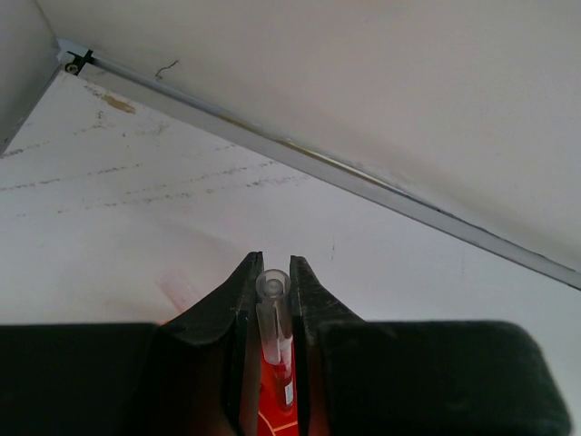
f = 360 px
If I drew a straight line from the surface at 53,370 to the surface at 182,203, how long would it be (cm)?
about 29.8 centimetres
Locate a bright metal strip and estimate the distance from the camera (cm). If something is missing from the image, reply "absent".
381,186, 39.0 centimetres
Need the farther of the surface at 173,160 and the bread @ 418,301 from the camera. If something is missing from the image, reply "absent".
absent
Quick one: depth of the surface at 216,145 (cm)?
about 34.1 centimetres
